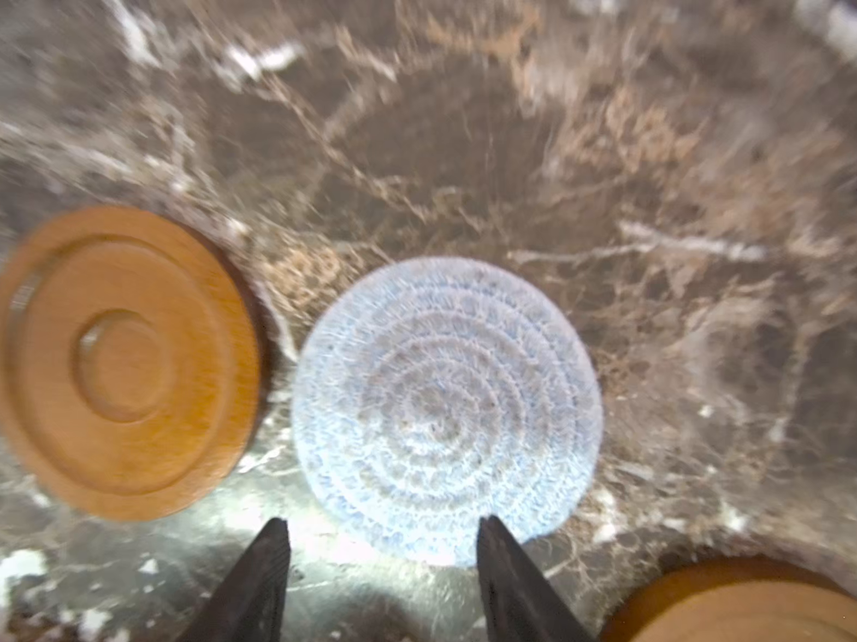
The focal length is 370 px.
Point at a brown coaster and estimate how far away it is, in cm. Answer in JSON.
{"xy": [123, 353], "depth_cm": 13.8}
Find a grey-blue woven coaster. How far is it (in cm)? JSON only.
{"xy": [447, 405], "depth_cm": 12.9}
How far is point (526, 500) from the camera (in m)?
0.129
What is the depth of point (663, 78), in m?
0.120
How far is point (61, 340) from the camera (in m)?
0.138
